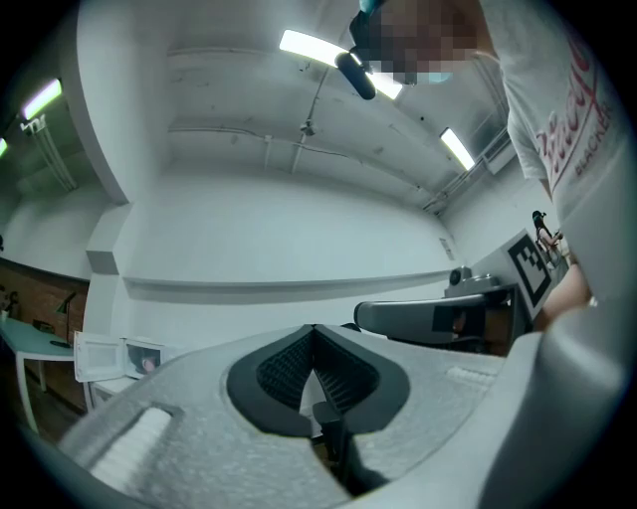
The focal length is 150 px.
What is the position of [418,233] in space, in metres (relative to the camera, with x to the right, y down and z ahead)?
(1.896, -0.358, 2.431)

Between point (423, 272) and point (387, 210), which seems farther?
point (387, 210)

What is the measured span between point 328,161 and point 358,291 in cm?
180.4

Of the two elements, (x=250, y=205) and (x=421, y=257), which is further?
(x=421, y=257)

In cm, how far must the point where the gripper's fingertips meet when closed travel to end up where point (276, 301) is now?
127.2

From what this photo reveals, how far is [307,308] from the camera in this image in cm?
133.1

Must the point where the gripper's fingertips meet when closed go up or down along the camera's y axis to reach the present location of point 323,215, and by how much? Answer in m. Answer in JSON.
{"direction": "up", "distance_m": 0.500}

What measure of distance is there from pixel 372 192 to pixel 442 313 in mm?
2807

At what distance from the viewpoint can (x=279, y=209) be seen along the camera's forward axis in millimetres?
1573

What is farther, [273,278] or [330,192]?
[330,192]

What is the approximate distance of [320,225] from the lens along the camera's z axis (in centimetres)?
166.6

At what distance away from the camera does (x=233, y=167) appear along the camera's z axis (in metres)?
1.659

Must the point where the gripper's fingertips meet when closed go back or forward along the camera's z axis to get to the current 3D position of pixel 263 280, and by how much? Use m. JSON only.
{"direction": "forward", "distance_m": 1.053}

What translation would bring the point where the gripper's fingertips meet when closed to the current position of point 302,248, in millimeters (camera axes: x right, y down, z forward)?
(-136, -97, 1329)

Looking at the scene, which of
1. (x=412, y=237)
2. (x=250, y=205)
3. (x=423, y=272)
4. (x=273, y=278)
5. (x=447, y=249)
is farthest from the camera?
(x=447, y=249)

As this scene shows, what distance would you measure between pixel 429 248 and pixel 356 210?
1605 mm

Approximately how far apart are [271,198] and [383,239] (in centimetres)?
154.0

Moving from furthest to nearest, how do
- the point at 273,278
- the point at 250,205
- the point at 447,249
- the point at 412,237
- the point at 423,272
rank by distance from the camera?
the point at 447,249
the point at 412,237
the point at 423,272
the point at 250,205
the point at 273,278

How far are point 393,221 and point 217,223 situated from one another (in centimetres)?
244.0

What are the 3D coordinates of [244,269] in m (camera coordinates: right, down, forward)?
(-0.575, 0.142, 1.148)

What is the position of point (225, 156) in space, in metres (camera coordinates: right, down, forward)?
(-1.183, -1.270, 1.608)

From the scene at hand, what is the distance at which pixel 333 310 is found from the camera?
1.405 m

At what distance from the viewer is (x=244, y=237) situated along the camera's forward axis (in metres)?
1.282

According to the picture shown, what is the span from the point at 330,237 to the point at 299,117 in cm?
155.4

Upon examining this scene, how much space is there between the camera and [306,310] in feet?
4.322

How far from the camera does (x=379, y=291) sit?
1697mm

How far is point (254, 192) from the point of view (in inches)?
61.87
